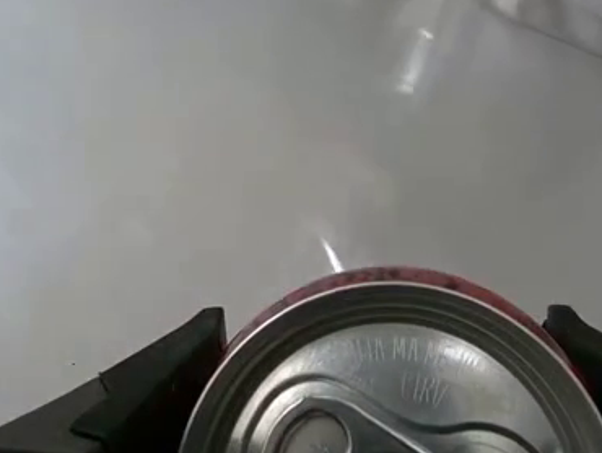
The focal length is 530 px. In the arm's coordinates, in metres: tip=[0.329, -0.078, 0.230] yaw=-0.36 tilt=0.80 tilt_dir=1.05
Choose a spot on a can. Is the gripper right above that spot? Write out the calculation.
Can: pixel (394, 417)
Spot straight below the gripper: (292, 438)
Offset right in the image ≈ -0.008 m (measured parallel to the ground, though from here the point appears right of the landing spot)
Offset up in the image ≈ -0.020 m (measured parallel to the ground, though from here the point appears above the landing spot)
Image right, in the arm's axes = (cos(yaw), sin(yaw)) = (cos(-0.36), sin(-0.36)) = (0.936, -0.352)
Image up, in the arm's axes = (-sin(yaw), cos(yaw)) = (0.352, 0.936)
Move = offset right · image right + offset up · image up = -0.008 · (0.936, -0.352) + (-0.020) · (0.352, 0.936) = (-0.015, -0.016) m
Target = tip + move = (0.329, -0.078) + (-0.015, -0.016) = (0.314, -0.094) m
Length of the move = √((-0.015)² + (-0.016)²) = 0.022 m
Lined up (within 0.02 m)? 0.022 ≥ 0.02, so no
